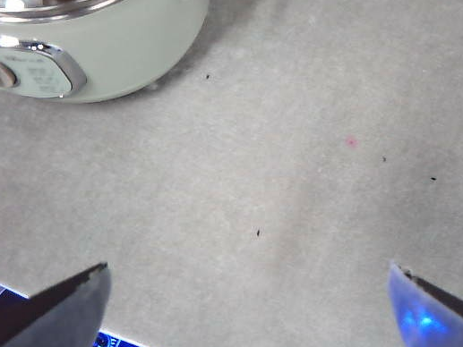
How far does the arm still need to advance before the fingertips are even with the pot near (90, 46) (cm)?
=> 19.8 cm
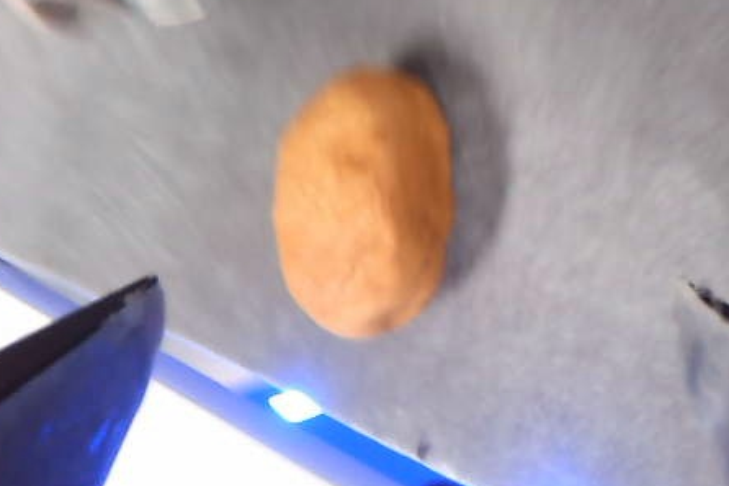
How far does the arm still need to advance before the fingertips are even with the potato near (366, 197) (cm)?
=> 10.3 cm
